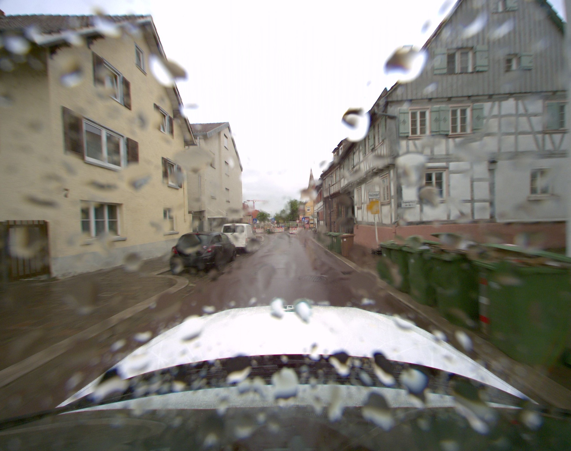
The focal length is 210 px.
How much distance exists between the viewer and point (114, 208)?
9.03 meters

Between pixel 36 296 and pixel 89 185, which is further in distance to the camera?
pixel 89 185

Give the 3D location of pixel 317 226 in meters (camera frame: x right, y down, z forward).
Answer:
(4.88, 0.48, 37.27)

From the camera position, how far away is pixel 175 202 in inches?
517

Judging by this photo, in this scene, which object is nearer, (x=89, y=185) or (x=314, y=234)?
(x=89, y=185)

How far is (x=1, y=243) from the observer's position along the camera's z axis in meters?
5.38

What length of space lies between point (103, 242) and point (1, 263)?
266 cm

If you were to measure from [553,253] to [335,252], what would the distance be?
9.56 m

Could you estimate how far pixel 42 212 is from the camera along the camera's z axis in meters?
6.47

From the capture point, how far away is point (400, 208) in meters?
9.33

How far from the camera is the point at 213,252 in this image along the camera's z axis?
7518 mm

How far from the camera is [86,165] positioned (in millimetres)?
7471

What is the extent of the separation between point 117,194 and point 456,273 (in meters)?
11.2

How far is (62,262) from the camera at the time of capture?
6.63 meters

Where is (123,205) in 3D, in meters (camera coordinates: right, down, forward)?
(-7.04, -0.80, 9.06)

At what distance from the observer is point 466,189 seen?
30.0ft

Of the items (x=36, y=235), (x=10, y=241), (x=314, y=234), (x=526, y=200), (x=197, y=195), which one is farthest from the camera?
(x=314, y=234)

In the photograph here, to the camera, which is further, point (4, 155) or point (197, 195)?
point (197, 195)

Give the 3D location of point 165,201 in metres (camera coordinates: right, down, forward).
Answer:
(-6.99, -1.25, 12.03)

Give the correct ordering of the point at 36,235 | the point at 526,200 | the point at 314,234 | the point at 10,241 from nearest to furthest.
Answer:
the point at 10,241, the point at 36,235, the point at 526,200, the point at 314,234

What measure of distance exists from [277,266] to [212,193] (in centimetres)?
1336

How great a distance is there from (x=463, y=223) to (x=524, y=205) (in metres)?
2.58

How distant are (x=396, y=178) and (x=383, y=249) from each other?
524 cm
